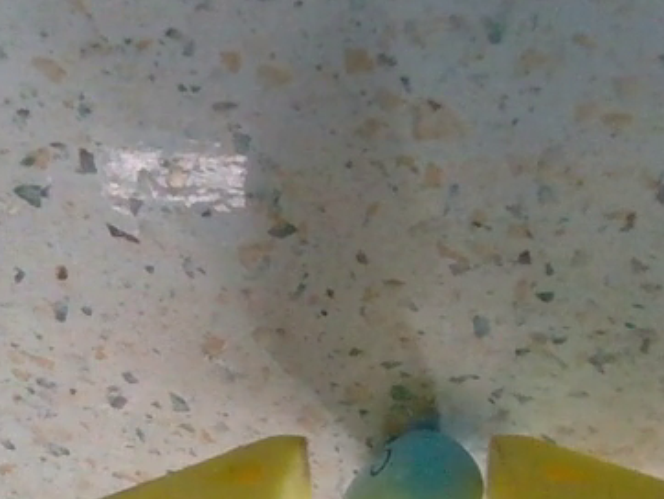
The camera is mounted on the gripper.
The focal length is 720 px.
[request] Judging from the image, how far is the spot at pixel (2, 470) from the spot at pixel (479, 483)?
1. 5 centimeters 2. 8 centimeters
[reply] 2
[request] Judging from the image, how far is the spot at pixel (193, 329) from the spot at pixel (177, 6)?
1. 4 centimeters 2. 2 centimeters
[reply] 1
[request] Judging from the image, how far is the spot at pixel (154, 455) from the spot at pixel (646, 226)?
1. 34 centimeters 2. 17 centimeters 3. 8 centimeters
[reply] 3
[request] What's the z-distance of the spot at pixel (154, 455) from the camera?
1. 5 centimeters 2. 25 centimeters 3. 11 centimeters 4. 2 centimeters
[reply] 3
